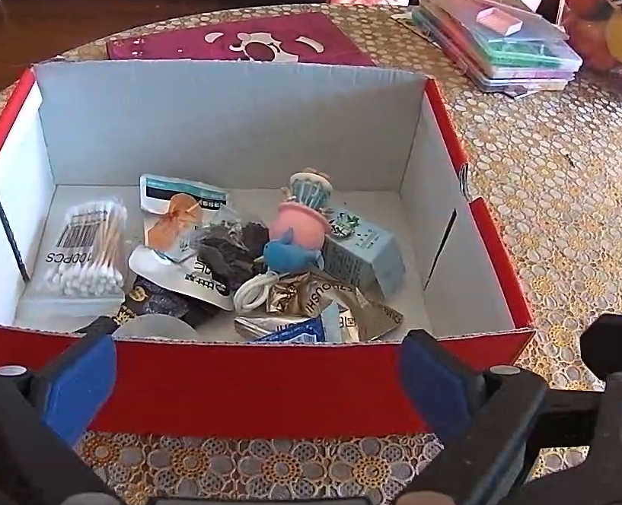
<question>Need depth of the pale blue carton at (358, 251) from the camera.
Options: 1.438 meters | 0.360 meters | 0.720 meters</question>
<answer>0.360 meters</answer>
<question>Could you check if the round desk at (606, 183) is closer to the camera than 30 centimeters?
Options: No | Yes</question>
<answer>No</answer>
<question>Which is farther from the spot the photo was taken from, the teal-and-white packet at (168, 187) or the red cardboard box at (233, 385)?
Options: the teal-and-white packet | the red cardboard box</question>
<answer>the teal-and-white packet</answer>
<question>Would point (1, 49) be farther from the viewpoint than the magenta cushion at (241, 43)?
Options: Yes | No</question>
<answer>Yes</answer>
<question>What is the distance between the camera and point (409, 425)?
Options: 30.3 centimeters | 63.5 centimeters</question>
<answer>30.3 centimeters</answer>
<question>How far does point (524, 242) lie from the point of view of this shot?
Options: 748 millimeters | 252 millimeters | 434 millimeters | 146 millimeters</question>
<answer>434 millimeters</answer>
